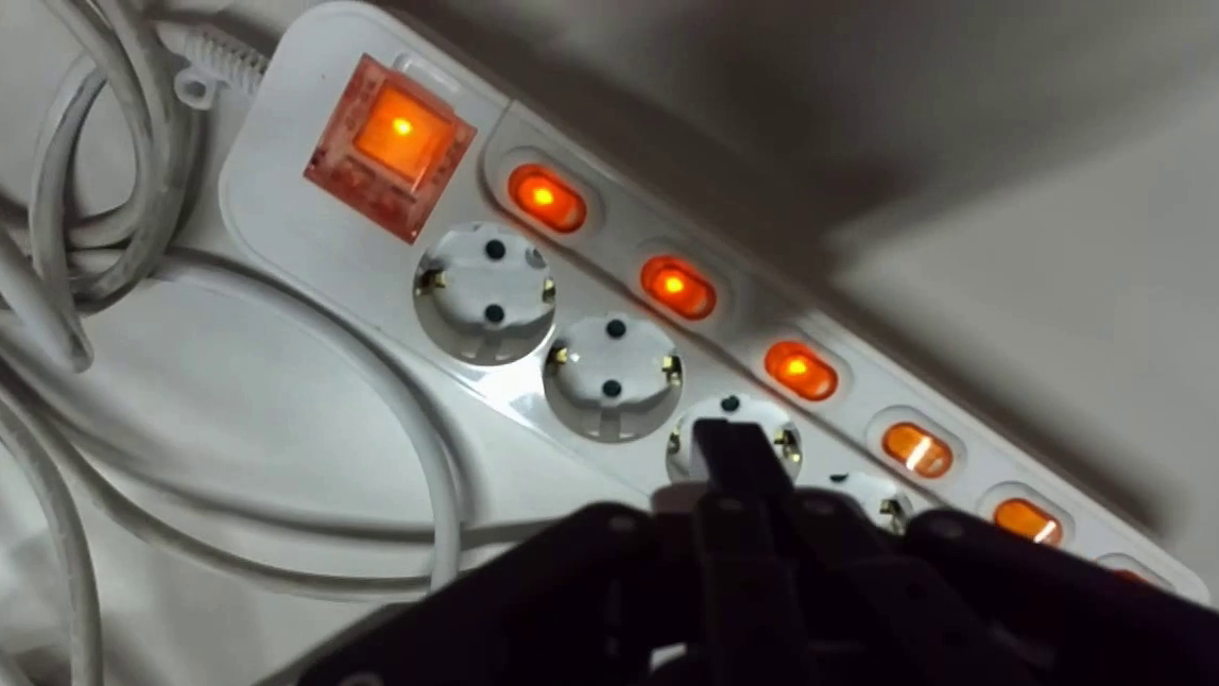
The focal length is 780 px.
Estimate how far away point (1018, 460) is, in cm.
22.4
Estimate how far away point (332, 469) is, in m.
0.276
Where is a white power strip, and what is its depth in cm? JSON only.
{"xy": [278, 158], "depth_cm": 19.9}
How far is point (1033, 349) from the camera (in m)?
0.247
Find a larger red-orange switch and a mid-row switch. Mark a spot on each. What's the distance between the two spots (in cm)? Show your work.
Larger red-orange switch: at (400, 136), depth ≈ 19.7 cm
Mid-row switch: at (802, 371), depth ≈ 21.7 cm
Offset across the image ≈ 12.2 cm
Depth offset = 21.7 − 19.7 = 2.0 cm
Distance = √(offset across the image² + depth offset²) = √(12.2² + 2.0²) = 12.4 cm
